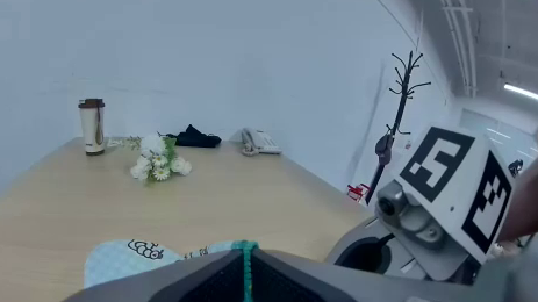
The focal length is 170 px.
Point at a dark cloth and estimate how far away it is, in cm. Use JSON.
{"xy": [195, 137], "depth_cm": 80.3}
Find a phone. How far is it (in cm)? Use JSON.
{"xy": [258, 142], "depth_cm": 83.7}
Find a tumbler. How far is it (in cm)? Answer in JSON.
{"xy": [91, 126], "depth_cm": 44.2}
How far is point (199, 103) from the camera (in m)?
0.830
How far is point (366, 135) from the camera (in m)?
1.463
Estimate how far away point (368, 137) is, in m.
1.496
